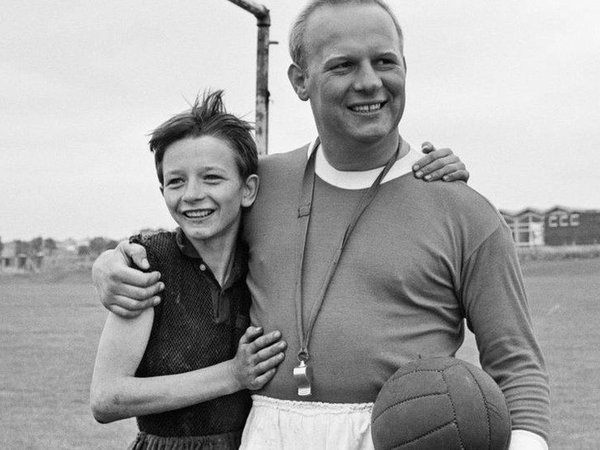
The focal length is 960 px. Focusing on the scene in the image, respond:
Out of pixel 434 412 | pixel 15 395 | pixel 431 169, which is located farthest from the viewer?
pixel 15 395

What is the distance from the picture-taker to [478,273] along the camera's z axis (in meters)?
3.02

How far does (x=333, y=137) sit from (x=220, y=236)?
526 millimetres

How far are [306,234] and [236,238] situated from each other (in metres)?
0.32

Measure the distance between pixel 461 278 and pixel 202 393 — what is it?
93cm

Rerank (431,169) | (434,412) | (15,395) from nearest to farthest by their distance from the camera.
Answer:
(434,412), (431,169), (15,395)

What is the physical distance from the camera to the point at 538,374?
299 centimetres

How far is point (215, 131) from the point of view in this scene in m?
3.37

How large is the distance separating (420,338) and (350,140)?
2.29 ft

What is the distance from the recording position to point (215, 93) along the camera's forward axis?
3567 mm

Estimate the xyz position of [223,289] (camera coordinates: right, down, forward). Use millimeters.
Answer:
(-265, 224, 3334)

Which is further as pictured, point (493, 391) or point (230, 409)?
point (230, 409)

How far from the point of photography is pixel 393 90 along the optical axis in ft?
10.3

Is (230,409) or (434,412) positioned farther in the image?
(230,409)

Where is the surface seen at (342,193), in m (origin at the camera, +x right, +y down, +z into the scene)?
(0.14, -0.11, 3.29)

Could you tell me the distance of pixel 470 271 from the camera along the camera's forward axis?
9.96ft

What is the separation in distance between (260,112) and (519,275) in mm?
4113

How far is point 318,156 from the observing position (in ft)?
11.4

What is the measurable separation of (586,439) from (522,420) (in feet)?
35.2

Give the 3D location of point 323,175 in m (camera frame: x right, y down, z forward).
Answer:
(0.08, -0.17, 3.38)

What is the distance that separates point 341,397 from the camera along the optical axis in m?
3.05

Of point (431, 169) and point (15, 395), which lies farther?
point (15, 395)

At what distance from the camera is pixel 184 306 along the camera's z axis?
3327 mm
